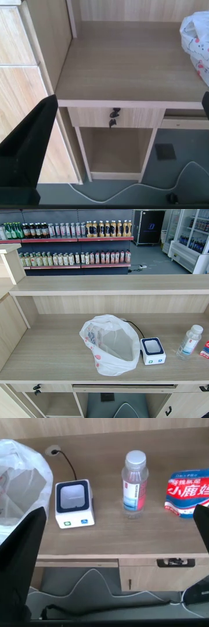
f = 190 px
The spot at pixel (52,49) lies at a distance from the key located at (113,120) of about 0.263 meters.
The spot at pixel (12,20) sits 0.371 meters from the camera.
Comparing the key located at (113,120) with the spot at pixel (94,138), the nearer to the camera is the key located at (113,120).
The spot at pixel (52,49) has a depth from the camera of 0.519 meters.
